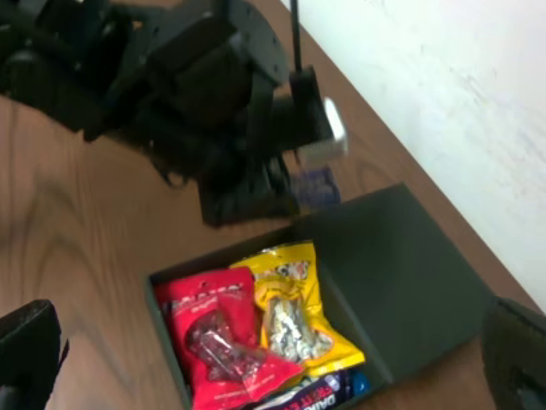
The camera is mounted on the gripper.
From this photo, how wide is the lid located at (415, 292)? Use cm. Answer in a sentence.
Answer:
Edge to edge, the lid located at (415, 292) spans 20.0 cm.
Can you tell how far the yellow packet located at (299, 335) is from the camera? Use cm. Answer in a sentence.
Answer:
The z-distance from the camera to the yellow packet located at (299, 335) is 45.3 cm.
